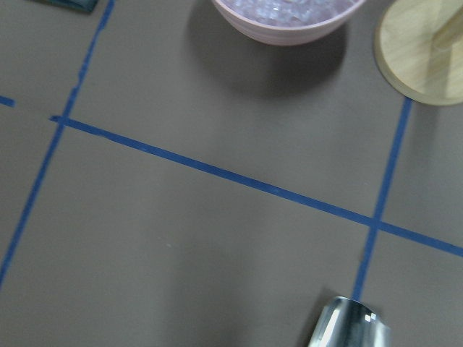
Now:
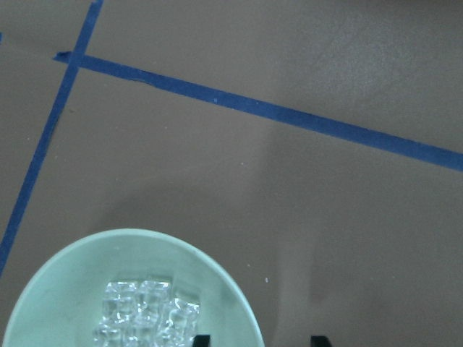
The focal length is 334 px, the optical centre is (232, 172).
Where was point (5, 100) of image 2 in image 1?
[17, 142]
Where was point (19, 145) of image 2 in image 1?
[27, 170]
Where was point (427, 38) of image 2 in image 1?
[250, 122]
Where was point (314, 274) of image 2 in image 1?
[190, 239]
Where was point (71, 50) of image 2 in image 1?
[60, 115]
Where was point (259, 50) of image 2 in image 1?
[167, 123]
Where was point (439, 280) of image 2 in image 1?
[248, 241]
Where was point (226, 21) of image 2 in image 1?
[151, 105]
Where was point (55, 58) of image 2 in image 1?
[49, 119]
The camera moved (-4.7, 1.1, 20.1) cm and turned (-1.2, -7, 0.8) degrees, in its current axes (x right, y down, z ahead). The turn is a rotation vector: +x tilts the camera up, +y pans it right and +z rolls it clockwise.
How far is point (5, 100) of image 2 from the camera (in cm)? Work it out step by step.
Same point in image 1: (17, 142)
Lens distortion: small
With the camera's turn undone = (17, 142) rotated by (1.2, 7, -0.8) degrees = (70, 140)
Shift in x = 70 - 5 = 65 px
Pixels from centre = 70 - 232 = -162 px
Depth = (focal length · move right - pixels from centre · move ahead) / shift = (334 · (-4.7) - (-162) · 20.1) / 65 = (-1569.8 - (-3256.2)) / 65 = 1686.4 / 65 = 25.9 cm
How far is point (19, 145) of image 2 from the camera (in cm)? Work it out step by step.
Same point in image 1: (27, 170)
Lens distortion: small
With the camera's turn undone = (27, 170) rotated by (1.2, 7, -0.8) degrees = (79, 166)
Shift in x = 79 - 19 = 60 px
Pixels from centre = 79 - 232 = -153 px
Depth = (focal length · move right - pixels from centre · move ahead) / shift = (334 · (-4.7) - (-153) · 20.1) / 60 = (-1569.8 - (-3075.3)) / 60 = 1505.5 / 60 = 25.1 cm
